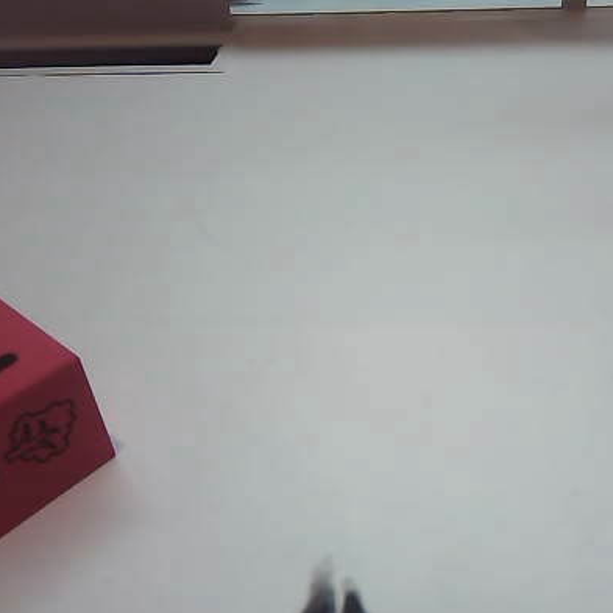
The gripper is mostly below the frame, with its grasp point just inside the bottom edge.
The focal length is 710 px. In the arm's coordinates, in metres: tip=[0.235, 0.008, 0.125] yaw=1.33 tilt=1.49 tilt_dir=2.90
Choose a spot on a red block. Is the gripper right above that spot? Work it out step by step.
Red block: at (0, 428)
Going straight down, the gripper lands: below the image
Offset right in the image ≈ -0.119 m
Offset up in the image ≈ 0.102 m
Image right, in the arm's axes = (cos(yaw), sin(yaw)) = (cos(1.33), sin(1.33)) = (0.238, 0.971)
Image up, in the arm's axes = (-sin(yaw), cos(yaw)) = (-0.971, 0.238)
Move = offset right × image right + offset up × image up = -0.119 × (0.238, 0.971) + 0.102 × (-0.971, 0.238) = (-0.127, -0.091) m
Target = tip + move = (0.235, 0.008) + (-0.127, -0.091) = (0.108, -0.083) m
Length of the move = √((-0.127)² + (-0.091)²) = 0.156 m
Lined up (within 0.02 m)? 0.156 ≥ 0.02, so no
